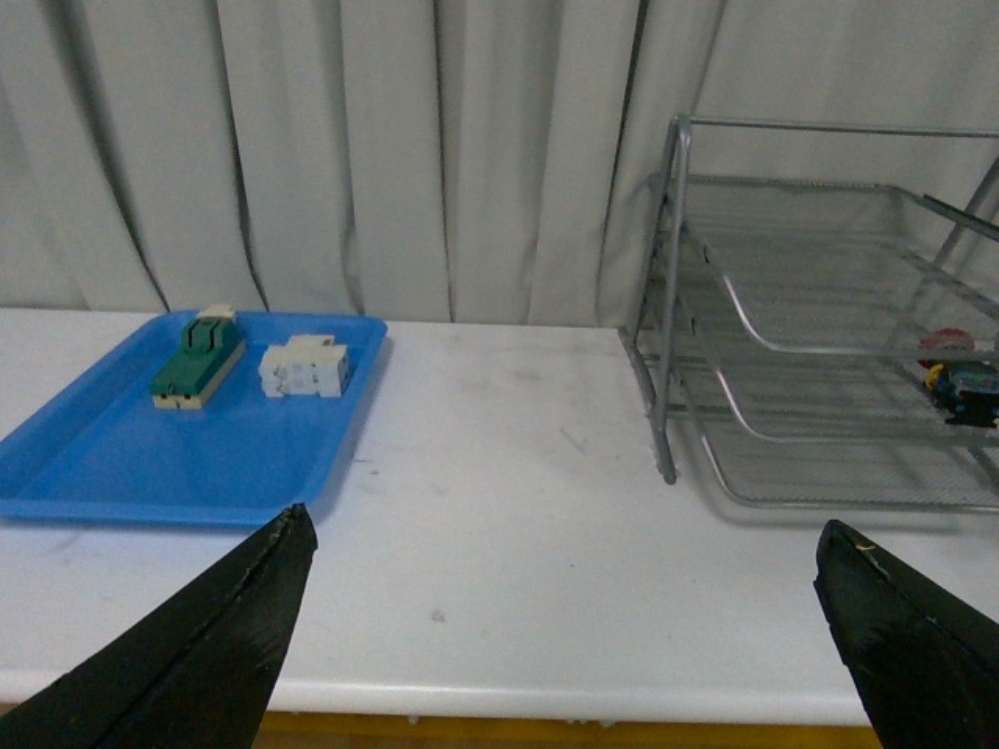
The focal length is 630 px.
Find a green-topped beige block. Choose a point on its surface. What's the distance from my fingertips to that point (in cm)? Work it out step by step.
Where the fingertips would meet: pixel (553, 514), depth ~ 10.2 cm
Green-topped beige block: pixel (195, 356), depth ~ 62.0 cm
Forward = object depth - fingertip depth = 62.0 - 10.2 = 51.8 cm
Right of the fingertips ~ -31.2 cm
Down from the fingertips ~ -4.9 cm
Straight-line distance = sqrt(forward**2 + right**2 + down**2) = sqrt(51.8**2 + (-31.2)**2 + (-4.9)**2) = 60.7 cm
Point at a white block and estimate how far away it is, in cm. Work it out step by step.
Position in the image: (305, 370)
Edge pixels: (259, 365), (348, 365)
Apparent size = 348 - 259 = 89 px
Actual size ~ 8.4 cm
Depth = focal length * actual size / apparent size = 630 * 8.4 / 89 = 59.5 cm
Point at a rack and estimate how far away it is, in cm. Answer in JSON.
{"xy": [671, 312], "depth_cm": 52.2}
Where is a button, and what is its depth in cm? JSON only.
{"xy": [956, 379], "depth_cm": 46.5}
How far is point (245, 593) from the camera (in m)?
0.078
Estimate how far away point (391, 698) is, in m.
0.350
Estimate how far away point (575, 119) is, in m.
0.601
